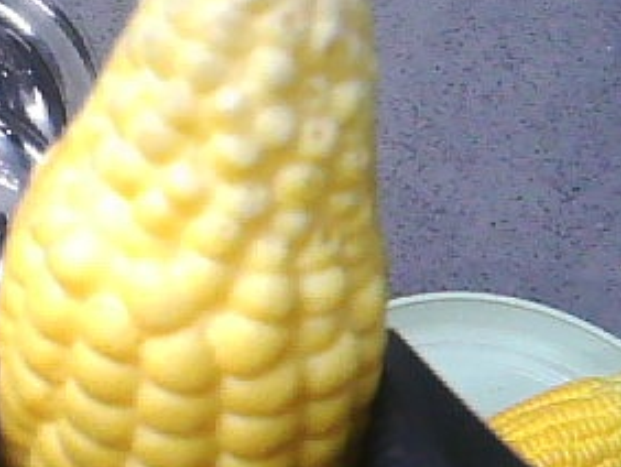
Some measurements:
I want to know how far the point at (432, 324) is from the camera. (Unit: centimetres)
49.3 centimetres.
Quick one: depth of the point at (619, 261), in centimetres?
53.7 centimetres.
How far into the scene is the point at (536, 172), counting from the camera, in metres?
0.565 metres.
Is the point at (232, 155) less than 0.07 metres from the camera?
No.
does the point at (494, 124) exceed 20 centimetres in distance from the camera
Yes.
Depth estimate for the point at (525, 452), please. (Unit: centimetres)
42.7 centimetres.
